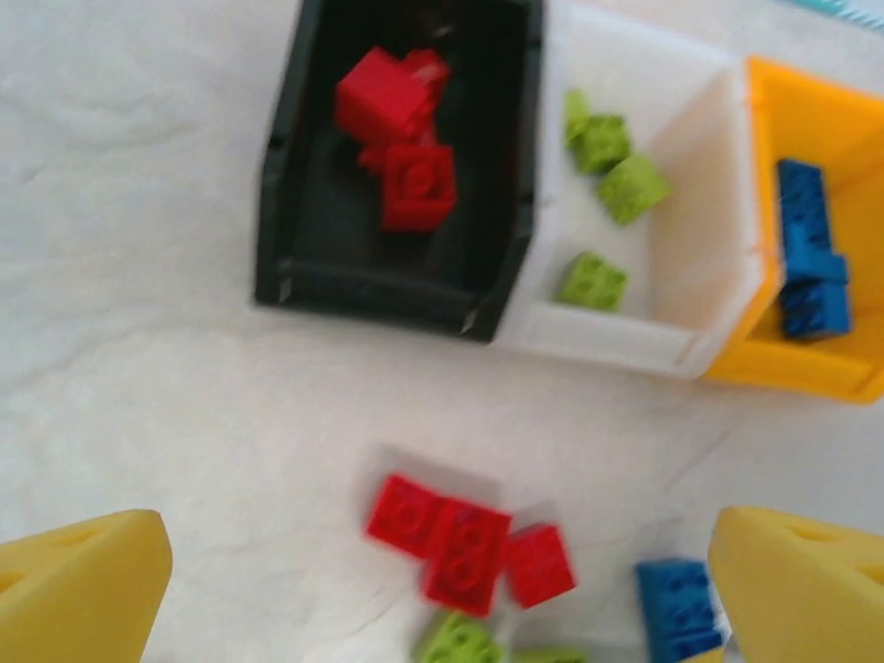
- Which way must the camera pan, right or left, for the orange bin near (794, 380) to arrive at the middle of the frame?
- right
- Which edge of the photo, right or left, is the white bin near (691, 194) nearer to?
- right
